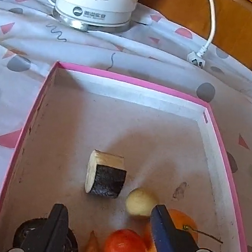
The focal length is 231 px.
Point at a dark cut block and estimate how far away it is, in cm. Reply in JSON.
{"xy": [106, 175], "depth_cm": 15.8}
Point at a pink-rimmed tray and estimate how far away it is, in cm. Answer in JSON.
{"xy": [121, 79], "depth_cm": 24.4}
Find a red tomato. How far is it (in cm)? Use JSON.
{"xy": [124, 248], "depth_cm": 14.0}
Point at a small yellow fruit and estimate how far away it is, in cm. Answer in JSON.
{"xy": [140, 202], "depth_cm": 16.3}
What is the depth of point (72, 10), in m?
0.336
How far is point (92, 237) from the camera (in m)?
0.156
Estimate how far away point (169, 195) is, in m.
0.200
